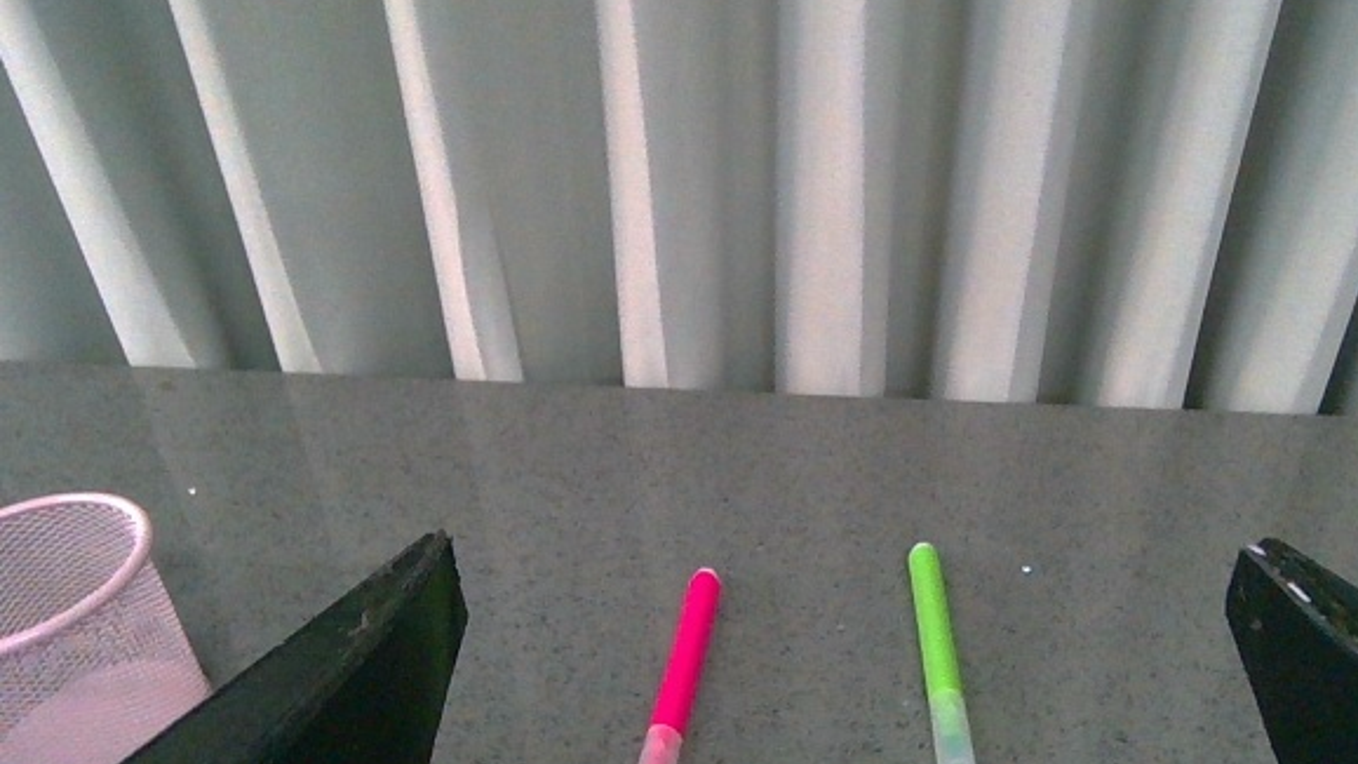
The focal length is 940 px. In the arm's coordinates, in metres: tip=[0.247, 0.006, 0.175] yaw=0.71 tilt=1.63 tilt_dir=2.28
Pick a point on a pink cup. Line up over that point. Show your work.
Pink cup: pixel (71, 652)
Going straight down, the gripper lands: below the image
Gap right in the image ~ -0.253 m
Gap up in the image ~ 0.165 m
Image right, in the arm's axes = (cos(yaw), sin(yaw)) = (cos(0.71), sin(0.71)) = (0.758, 0.652)
Image up, in the arm's axes = (-sin(yaw), cos(yaw)) = (-0.652, 0.758)
Move = gap right * image right + gap up * image up = -0.253 * (0.758, 0.652) + 0.165 * (-0.652, 0.758) = (-0.299, -0.040) m
Target = tip + move = (0.247, 0.006) + (-0.299, -0.040) = (-0.052, -0.034) m
Distance to move = sqrt((-0.299)**2 + (-0.040)**2) = 0.302 m
Lined up to begin with (within 0.02 m)? 0.302 >= 0.02, so no
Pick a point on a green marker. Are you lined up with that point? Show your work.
Green marker: pixel (940, 661)
Going straight down, the gripper lands: below the image
Gap right in the image ~ 0.070 m
Gap up in the image ~ 0.235 m
Image right, in the arm's axes = (cos(yaw), sin(yaw)) = (cos(0.71), sin(0.71)) = (0.758, 0.652)
Image up, in the arm's axes = (-sin(yaw), cos(yaw)) = (-0.652, 0.758)
Move = gap right * image right + gap up * image up = 0.070 * (0.758, 0.652) + 0.235 * (-0.652, 0.758) = (-0.100, 0.224) m
Target = tip + move = (0.247, 0.006) + (-0.100, 0.224) = (0.147, 0.230) m
Distance to move = sqrt((-0.100)**2 + 0.224**2) = 0.245 m
Lined up (within 0.02 m)? 0.245 >= 0.02, so no
